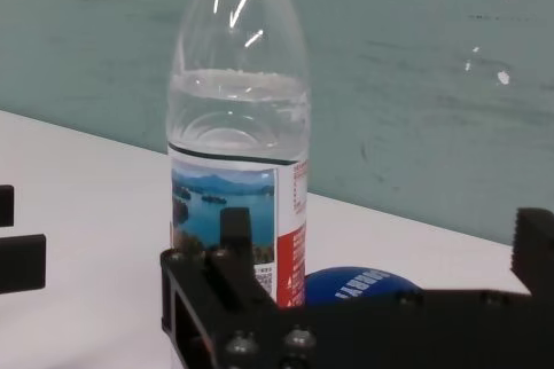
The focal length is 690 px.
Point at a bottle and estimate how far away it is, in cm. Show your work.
Pixel: (239, 125)
Edge pixels: (167, 101), (309, 105)
Span in pixels = sqrt((309 - 167)^2 + (105 - 101)^2) = 142 px
Real span ≈ 6.1 cm
Depth = focal length * real span / span in pixels = 690 * 6.1 / 142 = 29.6 cm
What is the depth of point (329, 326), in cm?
10.7
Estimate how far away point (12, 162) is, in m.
0.715
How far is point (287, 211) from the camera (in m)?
0.294
